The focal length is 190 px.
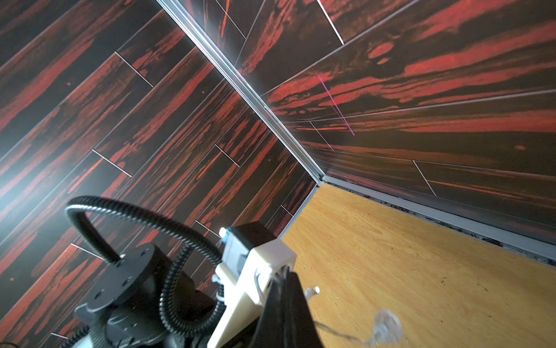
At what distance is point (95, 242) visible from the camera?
0.133 meters

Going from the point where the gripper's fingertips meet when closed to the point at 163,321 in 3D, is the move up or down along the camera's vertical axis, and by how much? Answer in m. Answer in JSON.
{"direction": "down", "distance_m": 0.055}

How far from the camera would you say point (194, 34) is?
1.897ft

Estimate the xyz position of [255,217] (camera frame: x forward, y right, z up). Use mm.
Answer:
(773, -102, -164)

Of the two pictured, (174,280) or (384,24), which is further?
(384,24)

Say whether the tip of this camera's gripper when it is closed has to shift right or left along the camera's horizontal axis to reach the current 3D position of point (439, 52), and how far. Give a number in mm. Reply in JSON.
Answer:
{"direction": "right", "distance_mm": 157}

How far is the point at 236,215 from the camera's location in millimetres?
740

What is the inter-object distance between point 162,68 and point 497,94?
2.371ft

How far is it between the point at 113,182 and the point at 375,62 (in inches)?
28.11

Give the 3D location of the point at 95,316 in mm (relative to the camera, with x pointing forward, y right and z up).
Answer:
(138, -132, -95)

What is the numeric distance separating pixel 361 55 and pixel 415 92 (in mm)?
81

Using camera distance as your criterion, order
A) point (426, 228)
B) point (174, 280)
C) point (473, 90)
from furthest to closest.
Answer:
point (426, 228), point (473, 90), point (174, 280)

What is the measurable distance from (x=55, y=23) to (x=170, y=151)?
37.4 cm

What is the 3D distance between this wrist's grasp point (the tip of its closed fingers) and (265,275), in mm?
10

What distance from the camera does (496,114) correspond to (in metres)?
0.202

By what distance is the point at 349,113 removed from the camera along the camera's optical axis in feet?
1.217

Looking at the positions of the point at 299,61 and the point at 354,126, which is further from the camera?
the point at 354,126

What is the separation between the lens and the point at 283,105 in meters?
0.561

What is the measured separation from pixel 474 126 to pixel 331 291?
41.2cm

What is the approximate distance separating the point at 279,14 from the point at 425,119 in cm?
25.9

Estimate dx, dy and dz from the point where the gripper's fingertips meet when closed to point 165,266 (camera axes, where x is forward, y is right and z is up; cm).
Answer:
(6.0, -9.4, -2.0)

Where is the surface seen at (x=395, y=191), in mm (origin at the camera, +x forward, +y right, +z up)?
(492, 288, -45)

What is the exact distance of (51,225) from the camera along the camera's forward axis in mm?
531

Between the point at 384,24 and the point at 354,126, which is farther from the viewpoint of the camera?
the point at 354,126

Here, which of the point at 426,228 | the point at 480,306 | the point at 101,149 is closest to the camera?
the point at 480,306

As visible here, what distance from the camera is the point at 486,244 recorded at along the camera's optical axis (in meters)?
0.328

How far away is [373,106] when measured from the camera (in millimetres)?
312
